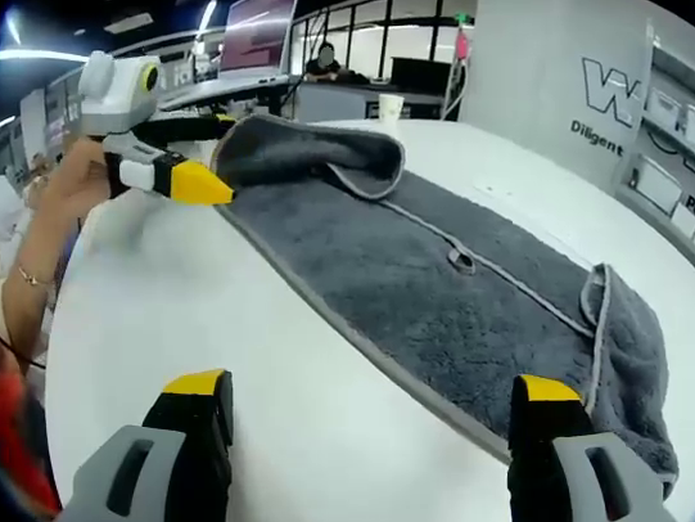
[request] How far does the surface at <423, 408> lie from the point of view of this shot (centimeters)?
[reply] 13.4
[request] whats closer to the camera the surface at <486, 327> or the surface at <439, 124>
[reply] surface at <486, 327>
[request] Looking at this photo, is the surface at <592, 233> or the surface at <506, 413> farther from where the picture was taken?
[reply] surface at <592, 233>
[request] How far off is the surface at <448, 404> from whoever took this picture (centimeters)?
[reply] 13.1
